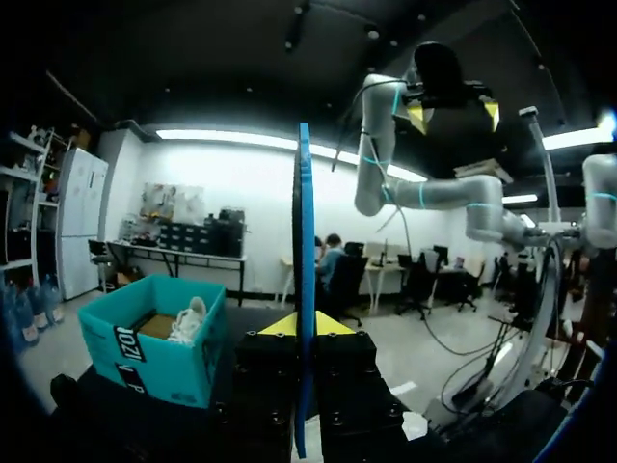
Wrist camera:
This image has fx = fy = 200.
(1) Need the closer of the point at 408,397 and the point at 413,138 to the camera. Tell me briefly.
Solution: The point at 408,397, I think.
(2) what is distance of the point at 406,135 to the camera
Tell me briefly.
Solution: I'd estimate 3.29 m.
(3) How much distance lies between the point at 290,250 and the point at 408,397, point to point? Tell me briefly.
Solution: I'd say 2.64 m.
(4) Distance of the point at 290,250 from the lens? Tell me briefly.
Solution: Maybe 3.24 m.
